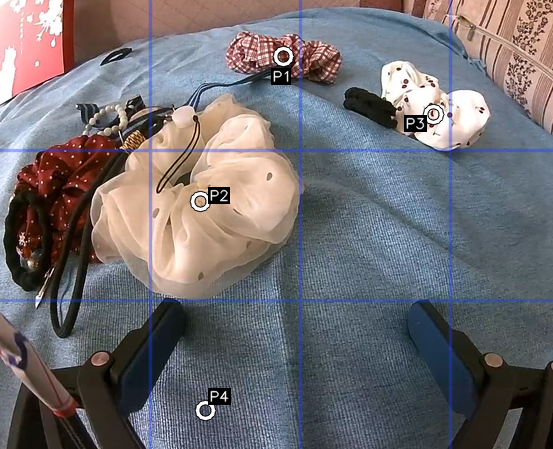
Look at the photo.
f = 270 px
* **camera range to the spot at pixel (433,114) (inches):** 5
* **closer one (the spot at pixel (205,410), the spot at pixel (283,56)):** spot at pixel (205,410)
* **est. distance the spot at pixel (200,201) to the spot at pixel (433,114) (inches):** 5
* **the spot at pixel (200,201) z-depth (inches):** 4
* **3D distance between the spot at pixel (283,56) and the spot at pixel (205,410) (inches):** 9
